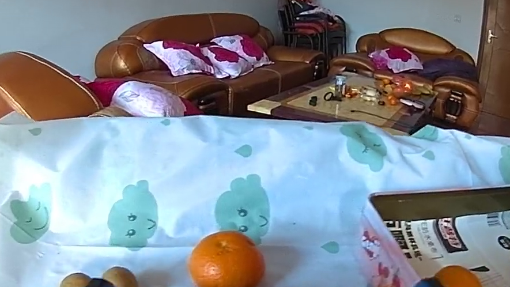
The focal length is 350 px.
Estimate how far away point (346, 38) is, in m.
4.177
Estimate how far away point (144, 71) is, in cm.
226.6
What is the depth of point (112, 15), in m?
2.336
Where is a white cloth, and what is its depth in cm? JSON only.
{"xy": [64, 196], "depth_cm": 27.0}
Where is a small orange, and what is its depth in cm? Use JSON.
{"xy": [223, 264], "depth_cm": 20.5}
